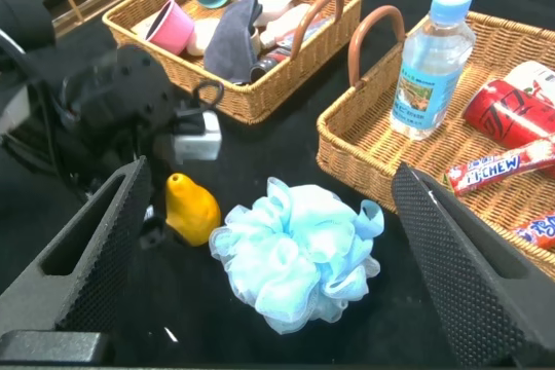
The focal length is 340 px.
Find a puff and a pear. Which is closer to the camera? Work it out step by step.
Puff: pixel (300, 252), depth ~ 28.3 cm
Pear: pixel (189, 209), depth ~ 36.7 cm
Compare the depths: 28.3 < 36.7
Closer: puff
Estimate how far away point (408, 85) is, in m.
0.377
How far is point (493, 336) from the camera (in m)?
0.073
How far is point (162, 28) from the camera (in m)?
0.553
